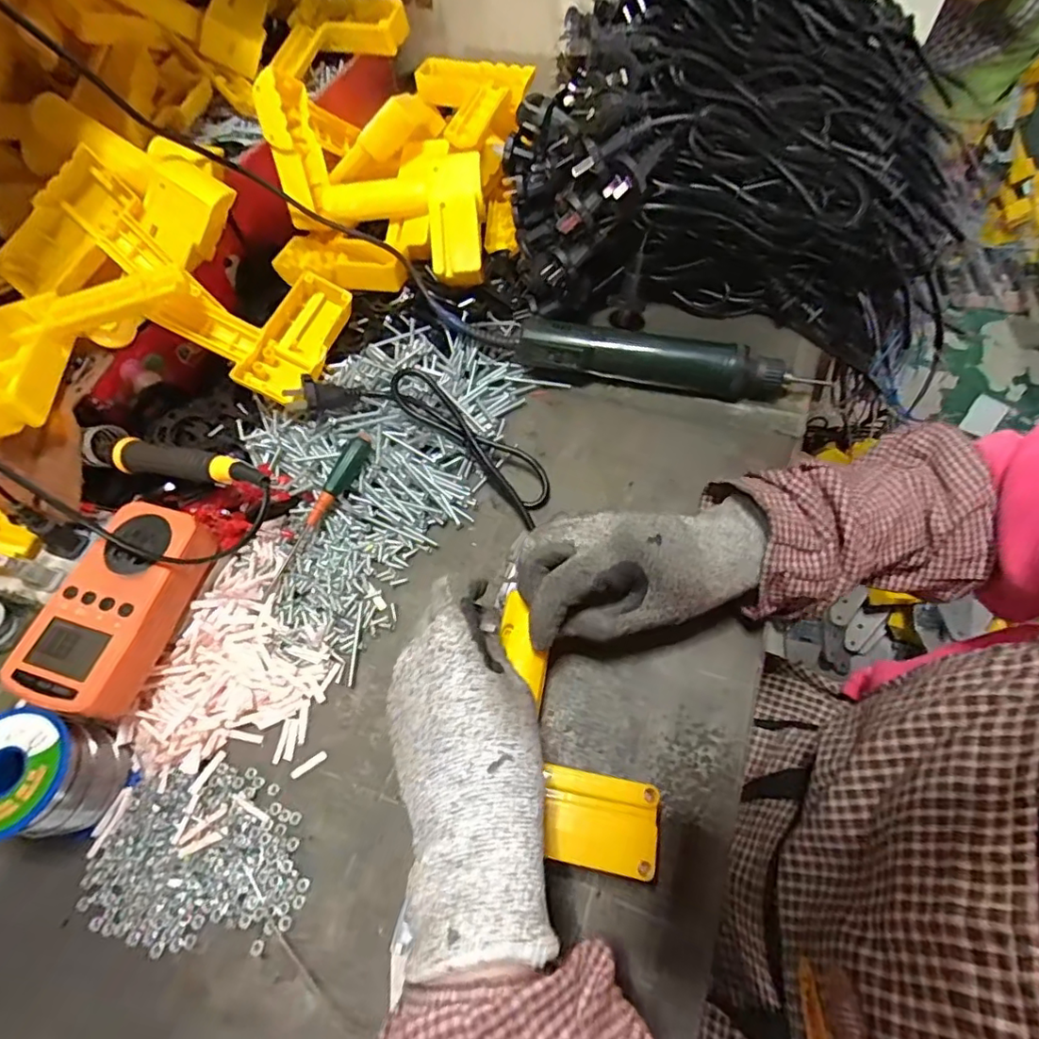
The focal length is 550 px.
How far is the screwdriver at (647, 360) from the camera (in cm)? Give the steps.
Edge pixels: (519, 333), (813, 385)
Real size across the view ~ 24.6 cm
Size in the image = sqrt((813 - 519)**2 + (385 - 333)**2) = 299 px
Distance = focal length * real size / size in the image = 550 * 24.6 / 299 = 45.3 cm
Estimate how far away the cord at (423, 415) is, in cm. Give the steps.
Edge pixels: (308, 380), (545, 505)
Real size across the view ~ 20.5 cm
Size in the image = sqrt((545 - 308)**2 + (505 - 380)**2) = 268 px
Distance = focal length * real size / size in the image = 550 * 20.5 / 268 = 42.1 cm
